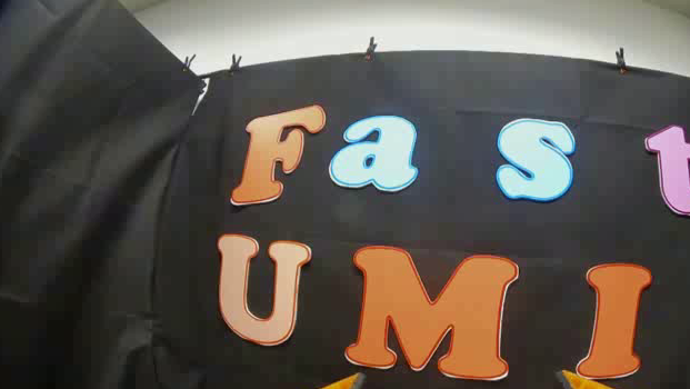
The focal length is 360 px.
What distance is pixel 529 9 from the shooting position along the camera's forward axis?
5.649 ft

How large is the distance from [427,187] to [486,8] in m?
1.687

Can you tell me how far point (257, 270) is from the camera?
88.7 centimetres

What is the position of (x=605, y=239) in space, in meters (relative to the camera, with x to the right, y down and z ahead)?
(0.548, 0.104, 0.627)

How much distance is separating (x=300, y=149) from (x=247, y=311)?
50.1 cm

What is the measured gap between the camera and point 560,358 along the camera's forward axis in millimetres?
563

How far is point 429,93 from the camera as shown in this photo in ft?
3.101

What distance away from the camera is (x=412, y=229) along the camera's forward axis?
785 mm

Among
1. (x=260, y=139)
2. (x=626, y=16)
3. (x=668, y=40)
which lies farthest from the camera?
(x=626, y=16)

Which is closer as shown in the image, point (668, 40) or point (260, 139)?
point (260, 139)

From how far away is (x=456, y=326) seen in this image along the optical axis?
26.18 inches

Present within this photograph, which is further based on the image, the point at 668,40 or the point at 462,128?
the point at 668,40

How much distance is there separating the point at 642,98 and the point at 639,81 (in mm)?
83

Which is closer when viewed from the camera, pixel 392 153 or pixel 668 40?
pixel 392 153

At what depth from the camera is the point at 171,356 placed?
2.947 feet

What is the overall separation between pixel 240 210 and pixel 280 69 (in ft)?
1.949

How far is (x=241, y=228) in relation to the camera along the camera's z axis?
958 mm

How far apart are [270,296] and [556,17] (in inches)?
85.99

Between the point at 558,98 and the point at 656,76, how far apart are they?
1.288ft

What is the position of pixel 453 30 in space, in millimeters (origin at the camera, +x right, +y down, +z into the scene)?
(516, -1050, 1761)

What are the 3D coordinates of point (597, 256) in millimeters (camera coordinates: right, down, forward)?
(522, 145, 620)

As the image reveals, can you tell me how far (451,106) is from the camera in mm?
900

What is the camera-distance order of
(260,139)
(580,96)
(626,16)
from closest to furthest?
(580,96) → (260,139) → (626,16)
